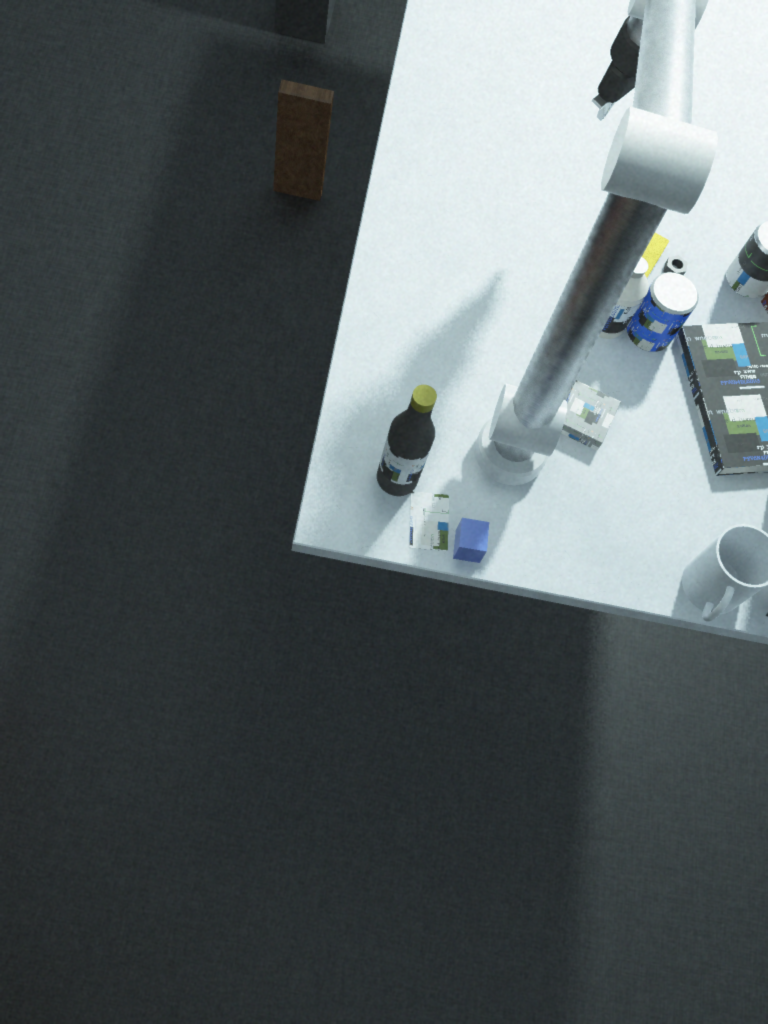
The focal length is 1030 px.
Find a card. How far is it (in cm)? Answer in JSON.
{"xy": [429, 521], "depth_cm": 144.1}
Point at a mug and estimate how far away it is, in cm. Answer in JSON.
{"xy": [738, 560], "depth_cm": 145.2}
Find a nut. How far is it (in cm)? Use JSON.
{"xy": [677, 263], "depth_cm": 167.7}
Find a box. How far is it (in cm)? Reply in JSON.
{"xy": [588, 415], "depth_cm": 151.6}
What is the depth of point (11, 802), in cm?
209.7
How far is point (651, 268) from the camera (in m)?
1.645
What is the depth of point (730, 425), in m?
1.541
